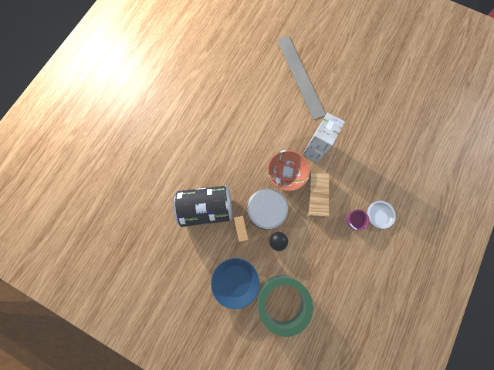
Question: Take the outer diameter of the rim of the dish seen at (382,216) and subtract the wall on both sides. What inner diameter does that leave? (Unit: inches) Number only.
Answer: 2.0

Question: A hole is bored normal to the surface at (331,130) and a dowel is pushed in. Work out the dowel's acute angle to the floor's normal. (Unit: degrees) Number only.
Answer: 0

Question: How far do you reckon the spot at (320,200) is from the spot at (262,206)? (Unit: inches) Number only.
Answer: 4.8

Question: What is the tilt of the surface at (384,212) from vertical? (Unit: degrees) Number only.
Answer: 89

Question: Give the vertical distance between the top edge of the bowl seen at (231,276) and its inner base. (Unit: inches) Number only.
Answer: 1.0

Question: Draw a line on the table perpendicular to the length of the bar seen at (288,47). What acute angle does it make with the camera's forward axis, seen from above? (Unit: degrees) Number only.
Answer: 70

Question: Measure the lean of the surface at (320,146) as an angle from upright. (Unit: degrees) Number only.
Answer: 0

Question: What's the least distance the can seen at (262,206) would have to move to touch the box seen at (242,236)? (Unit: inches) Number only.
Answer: 0.5

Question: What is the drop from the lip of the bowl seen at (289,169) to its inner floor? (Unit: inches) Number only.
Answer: 1.5

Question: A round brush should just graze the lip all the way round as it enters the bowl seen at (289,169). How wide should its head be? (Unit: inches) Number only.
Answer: 3.3

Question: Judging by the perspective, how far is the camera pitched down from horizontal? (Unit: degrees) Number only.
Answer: 78

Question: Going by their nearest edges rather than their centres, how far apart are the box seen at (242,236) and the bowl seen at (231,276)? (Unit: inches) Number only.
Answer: 1.2

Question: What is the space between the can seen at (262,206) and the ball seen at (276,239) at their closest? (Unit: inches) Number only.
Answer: 0.3

